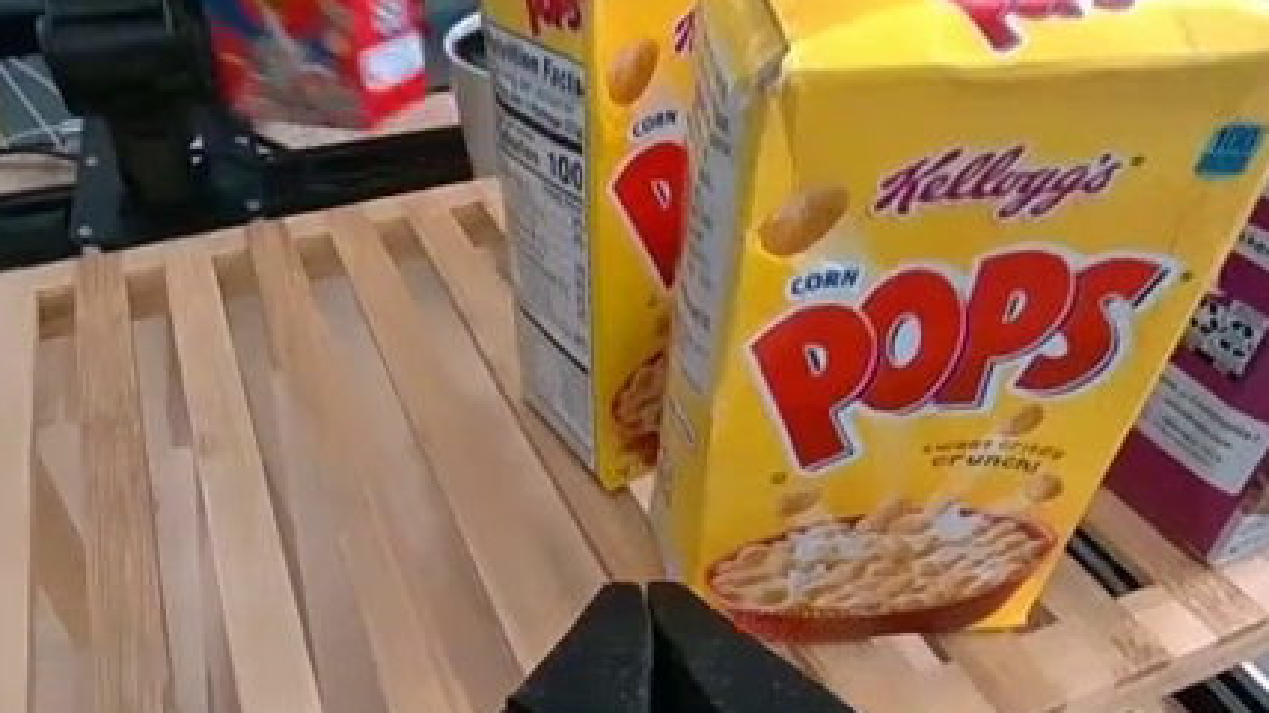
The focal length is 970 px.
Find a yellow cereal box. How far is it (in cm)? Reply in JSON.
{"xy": [997, 114], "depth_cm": 12.0}
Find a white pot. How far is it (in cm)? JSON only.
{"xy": [468, 108], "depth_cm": 53.8}
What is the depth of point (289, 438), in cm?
25.3
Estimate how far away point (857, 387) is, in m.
0.153
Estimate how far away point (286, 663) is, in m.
0.198
